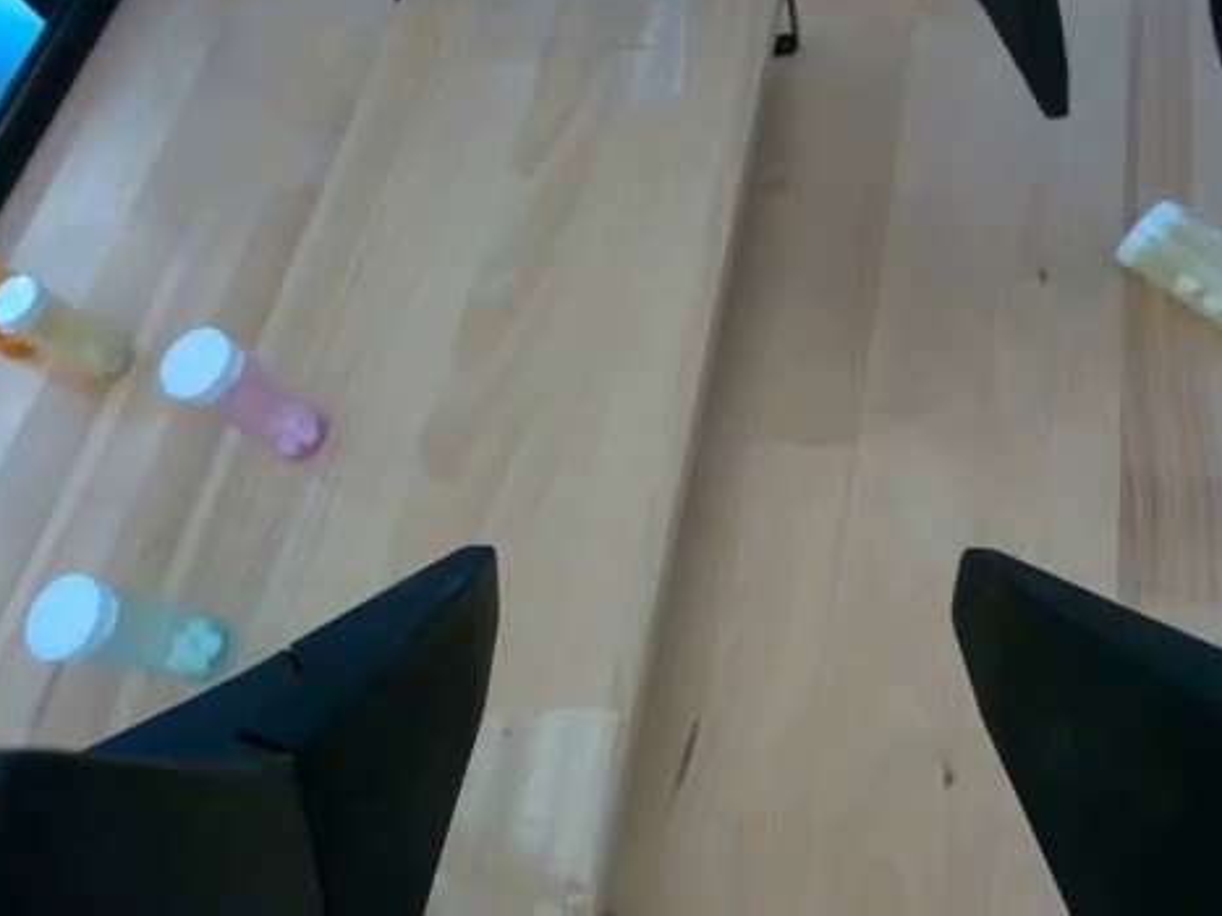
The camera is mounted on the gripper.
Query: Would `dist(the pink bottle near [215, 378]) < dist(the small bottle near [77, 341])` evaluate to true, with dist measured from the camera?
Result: yes
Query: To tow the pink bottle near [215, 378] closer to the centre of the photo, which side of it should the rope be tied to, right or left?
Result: right
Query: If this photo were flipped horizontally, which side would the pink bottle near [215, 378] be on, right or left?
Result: right
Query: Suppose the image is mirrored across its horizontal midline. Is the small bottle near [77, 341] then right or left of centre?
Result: left
